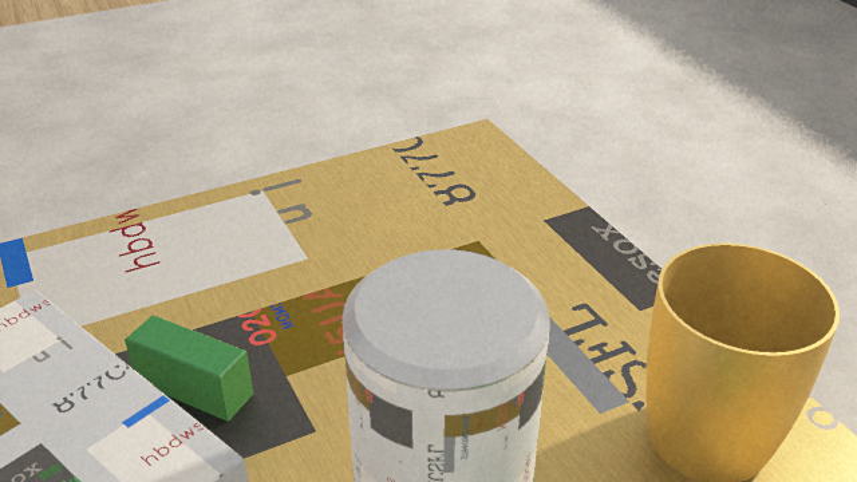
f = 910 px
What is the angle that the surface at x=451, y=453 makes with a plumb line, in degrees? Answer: 0
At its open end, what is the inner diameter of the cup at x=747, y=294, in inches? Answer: 2.6
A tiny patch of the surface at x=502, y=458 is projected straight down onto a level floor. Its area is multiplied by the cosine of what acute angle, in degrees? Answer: 90
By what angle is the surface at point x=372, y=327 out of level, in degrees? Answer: 0
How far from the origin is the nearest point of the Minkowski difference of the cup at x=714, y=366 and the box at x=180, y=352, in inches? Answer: 6.9
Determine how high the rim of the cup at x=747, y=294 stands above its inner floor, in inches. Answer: 3.0
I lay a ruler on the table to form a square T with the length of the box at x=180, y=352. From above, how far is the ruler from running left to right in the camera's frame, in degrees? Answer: 63
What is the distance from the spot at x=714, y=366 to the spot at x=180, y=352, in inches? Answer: 8.9
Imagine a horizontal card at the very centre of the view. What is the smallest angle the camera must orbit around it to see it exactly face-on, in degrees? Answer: 54
